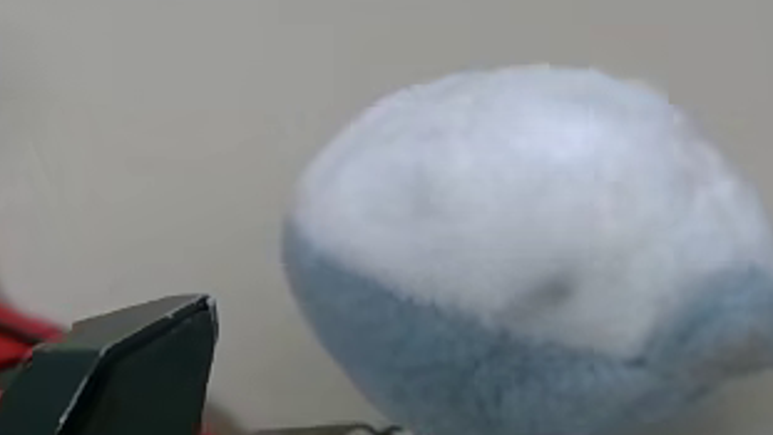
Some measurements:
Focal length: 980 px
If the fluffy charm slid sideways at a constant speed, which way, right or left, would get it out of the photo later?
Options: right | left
left
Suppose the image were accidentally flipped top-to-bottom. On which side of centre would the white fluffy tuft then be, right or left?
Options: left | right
right
